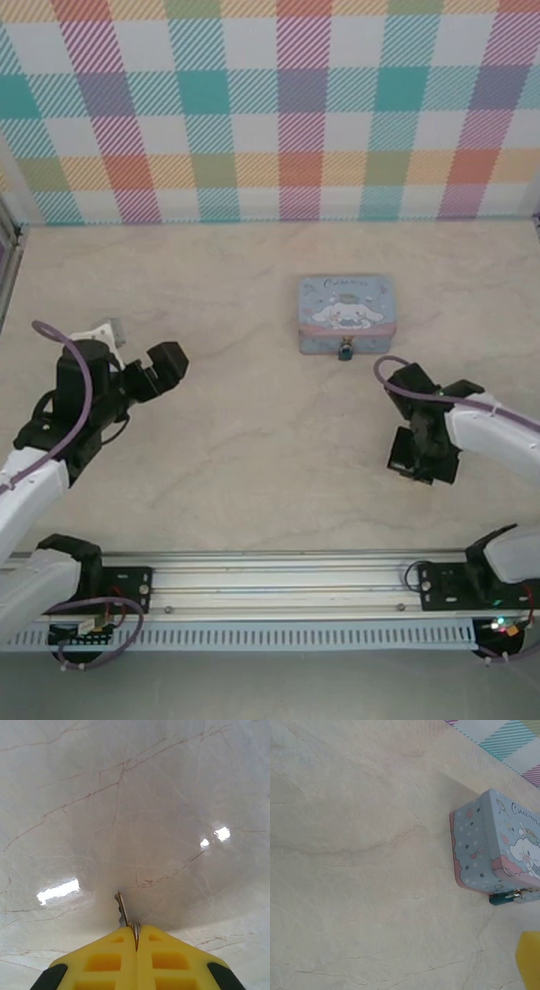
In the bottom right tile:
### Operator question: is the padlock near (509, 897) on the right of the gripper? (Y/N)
Y

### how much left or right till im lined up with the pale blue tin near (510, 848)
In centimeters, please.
16.6 centimeters right

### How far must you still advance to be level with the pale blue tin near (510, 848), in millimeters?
235 millimeters

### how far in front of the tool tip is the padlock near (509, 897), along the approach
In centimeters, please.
24.2 centimeters

